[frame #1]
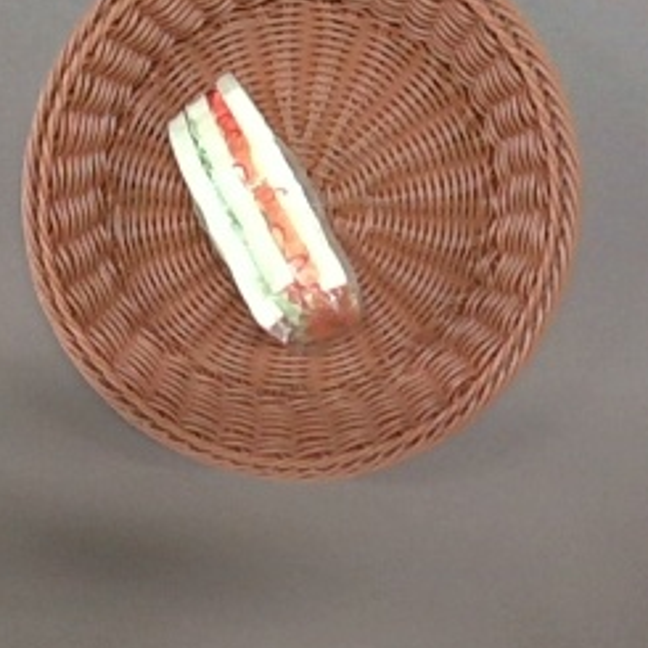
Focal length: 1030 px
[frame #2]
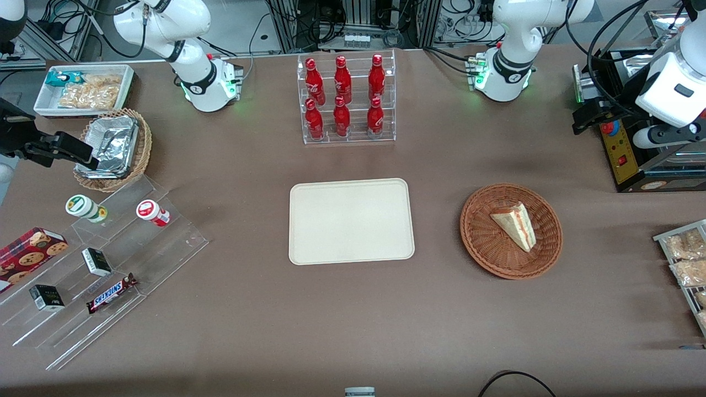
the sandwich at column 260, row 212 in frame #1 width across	0.053 m.
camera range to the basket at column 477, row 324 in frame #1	0.581 m.
